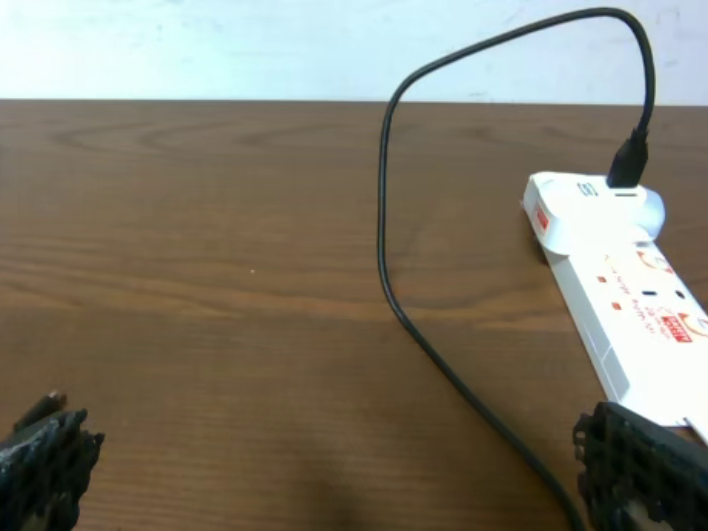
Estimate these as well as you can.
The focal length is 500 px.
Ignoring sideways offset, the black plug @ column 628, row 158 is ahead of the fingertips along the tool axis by 22.0 centimeters.
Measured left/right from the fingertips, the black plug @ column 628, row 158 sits 17.6 centimeters right.
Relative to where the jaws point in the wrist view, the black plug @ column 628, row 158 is 1.2 centimeters up.
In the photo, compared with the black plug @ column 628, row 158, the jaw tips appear lower.
